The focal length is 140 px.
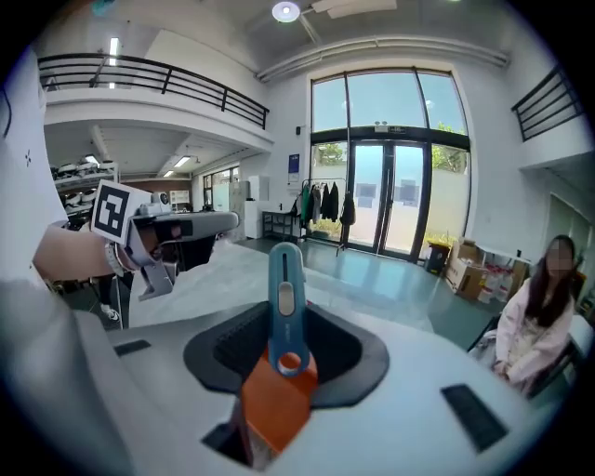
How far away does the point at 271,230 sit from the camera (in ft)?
12.35

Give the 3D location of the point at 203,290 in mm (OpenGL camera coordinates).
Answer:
(-316, -198, -450)

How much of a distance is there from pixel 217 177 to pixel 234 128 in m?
3.44

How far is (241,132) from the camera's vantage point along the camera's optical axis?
2493 mm

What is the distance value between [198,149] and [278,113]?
2380mm

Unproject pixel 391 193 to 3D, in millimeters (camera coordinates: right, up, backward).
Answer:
(2033, 854, -2369)

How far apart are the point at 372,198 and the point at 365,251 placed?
3.814ft

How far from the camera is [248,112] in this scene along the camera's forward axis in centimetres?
269.3

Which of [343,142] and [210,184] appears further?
[210,184]

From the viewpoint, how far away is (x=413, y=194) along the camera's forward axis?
84.31 inches

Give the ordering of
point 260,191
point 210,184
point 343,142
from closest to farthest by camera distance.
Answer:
point 343,142 → point 260,191 → point 210,184

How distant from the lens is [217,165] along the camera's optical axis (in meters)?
4.60

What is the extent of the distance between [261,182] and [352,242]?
266.7 centimetres

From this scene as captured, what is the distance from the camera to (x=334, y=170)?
113.20 inches

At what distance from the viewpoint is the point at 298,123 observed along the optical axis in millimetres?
2769

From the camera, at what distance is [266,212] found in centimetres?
344.4

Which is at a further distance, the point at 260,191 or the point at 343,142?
the point at 260,191
